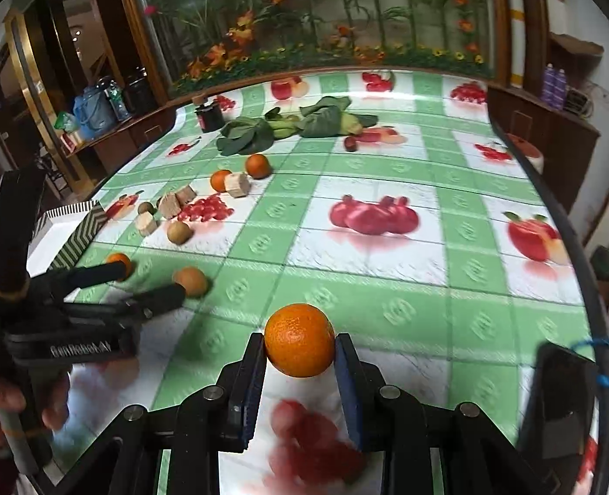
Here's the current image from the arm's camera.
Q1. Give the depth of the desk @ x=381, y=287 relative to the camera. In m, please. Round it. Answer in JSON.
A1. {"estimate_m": 0.20}

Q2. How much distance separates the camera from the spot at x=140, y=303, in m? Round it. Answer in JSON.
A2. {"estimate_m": 0.13}

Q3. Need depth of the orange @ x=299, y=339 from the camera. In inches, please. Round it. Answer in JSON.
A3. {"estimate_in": 4}

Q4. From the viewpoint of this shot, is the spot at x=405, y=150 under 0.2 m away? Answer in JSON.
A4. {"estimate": false}

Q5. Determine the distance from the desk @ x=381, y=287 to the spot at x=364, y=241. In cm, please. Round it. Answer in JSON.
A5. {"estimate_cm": 5}

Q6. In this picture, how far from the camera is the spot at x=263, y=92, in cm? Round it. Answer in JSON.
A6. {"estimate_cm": 55}

